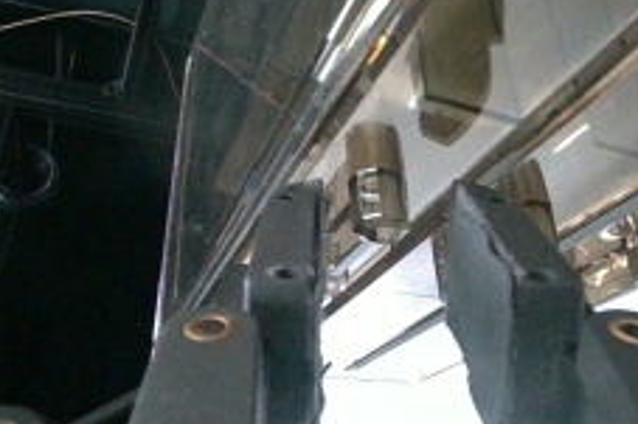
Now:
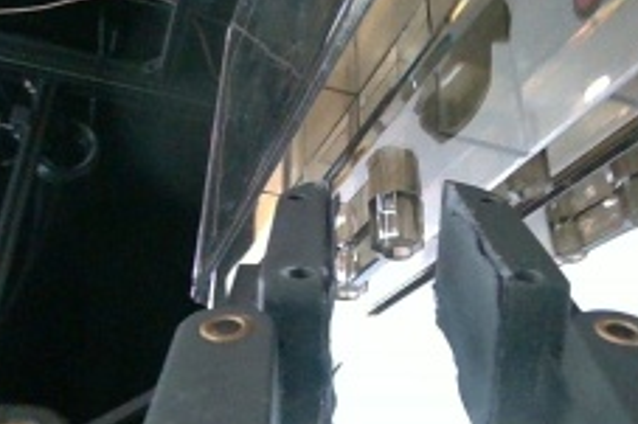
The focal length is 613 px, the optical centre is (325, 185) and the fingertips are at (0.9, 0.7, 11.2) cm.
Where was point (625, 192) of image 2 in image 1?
[635, 248]
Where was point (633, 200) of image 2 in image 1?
out of view
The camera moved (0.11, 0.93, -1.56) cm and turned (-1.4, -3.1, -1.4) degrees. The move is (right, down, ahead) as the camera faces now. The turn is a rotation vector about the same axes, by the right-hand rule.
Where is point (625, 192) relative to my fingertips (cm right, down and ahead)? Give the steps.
Same point in image 1: (635, 248)
Lens distortion: small
Without the rotation = (635, 248) rotated by (1.4, 3.1, 1.4) degrees = (676, 243)
Disparity in x = 676 - 625 = 51 px
Pixels from centre = 676 - 325 = 351 px
Depth = (focal length · move right - pixels from centre · move ahead) / disparity = (613 · 0.11 - 351 · (-1.56)) / 51 = (67.43 - (-547.56)) / 51 = 614.99 / 51 = 12.1 cm
Right of the camera = (x - centre x) · depth / focal length = (625 - 325) · 12.1 / 613 = 5.9 cm
Down from the camera = (y - centre y) · depth / focal length = (192 - 185) · 12.1 / 613 = 0.1 cm
Offset = (right, down, depth) - fingertips = (5.9, 0.1, 12.1) - (0.9, 0.7, 11.2) = (5.0, -0.6, 0.9) cm
Between the fingers? no
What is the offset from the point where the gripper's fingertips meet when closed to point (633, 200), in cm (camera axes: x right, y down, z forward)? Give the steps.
Same point in image 1: out of view, so can't triangulate
Depth by eye ≈ 11.9 cm
Right of the camera = (x - centre x) · depth / focal length = (633 - 325) · 11.9 / 613 = 6.0 cm
Down from the camera = (y - centre y) · depth / focal length = (200 - 185) · 11.9 / 613 = 0.3 cm
Offset = (right, down, depth) - fingertips = (6.0, 0.3, 11.9) - (0.9, 0.7, 11.2) = (5.1, -0.4, 0.7) cm
Between the fingers? no
